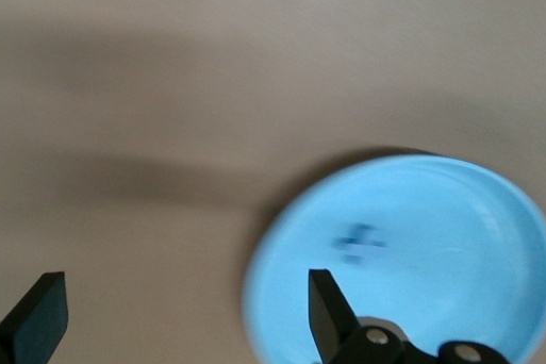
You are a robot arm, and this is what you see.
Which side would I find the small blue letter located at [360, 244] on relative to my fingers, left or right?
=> right
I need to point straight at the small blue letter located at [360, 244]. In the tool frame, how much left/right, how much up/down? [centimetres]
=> 10.9cm to the right, then 3.0cm down
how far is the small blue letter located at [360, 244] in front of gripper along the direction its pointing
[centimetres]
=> approx. 10.5cm
